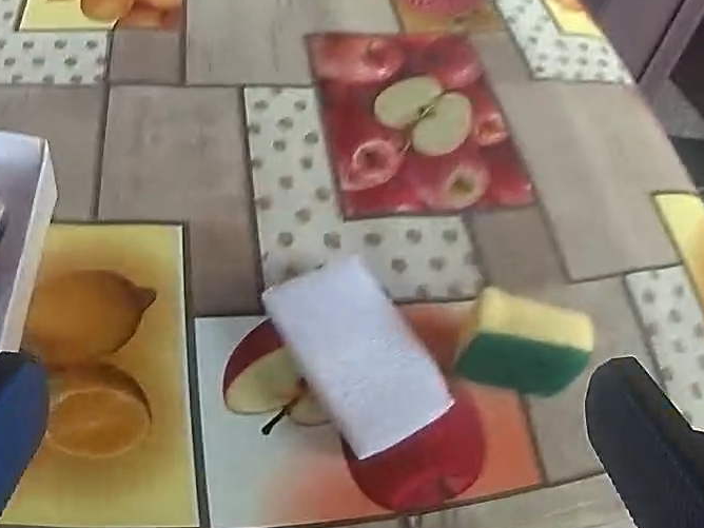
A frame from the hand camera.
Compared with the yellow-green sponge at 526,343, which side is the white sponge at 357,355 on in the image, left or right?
left
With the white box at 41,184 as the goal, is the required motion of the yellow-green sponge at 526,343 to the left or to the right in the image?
left
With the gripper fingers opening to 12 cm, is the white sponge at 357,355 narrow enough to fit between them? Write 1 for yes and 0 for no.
1
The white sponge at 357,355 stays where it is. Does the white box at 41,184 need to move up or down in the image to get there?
down
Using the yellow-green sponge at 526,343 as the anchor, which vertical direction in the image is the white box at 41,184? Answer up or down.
up
